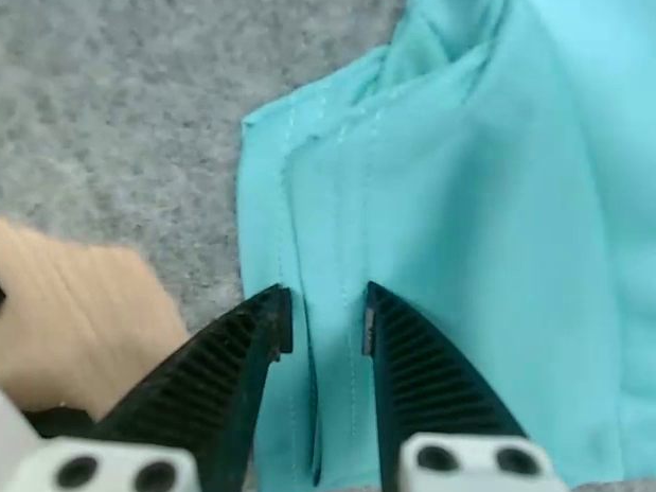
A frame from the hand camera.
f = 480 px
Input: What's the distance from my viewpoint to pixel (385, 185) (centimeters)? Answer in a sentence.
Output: The depth of pixel (385, 185) is 11.2 cm.
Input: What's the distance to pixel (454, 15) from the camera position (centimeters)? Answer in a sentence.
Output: Along the camera's viewing axis, pixel (454, 15) is 9.4 cm out.
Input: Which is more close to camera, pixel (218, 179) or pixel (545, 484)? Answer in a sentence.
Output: Of pixel (218, 179) and pixel (545, 484), the lower depth value goes to pixel (545, 484).
